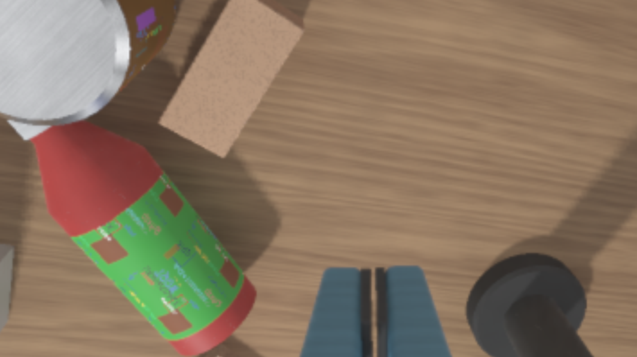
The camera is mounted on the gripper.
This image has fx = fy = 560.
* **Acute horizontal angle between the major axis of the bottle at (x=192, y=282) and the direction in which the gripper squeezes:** 63°
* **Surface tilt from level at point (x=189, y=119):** 0°
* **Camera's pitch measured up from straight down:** 24°
